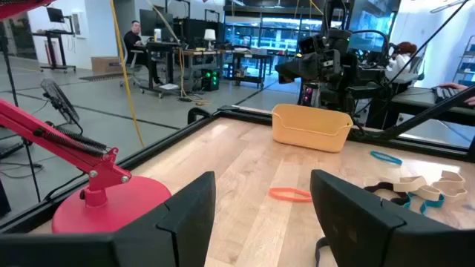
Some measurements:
> Ignore everything else; how wide is the half-hidden yellow bin located at column 314, row 133? (Unit: mm)
182
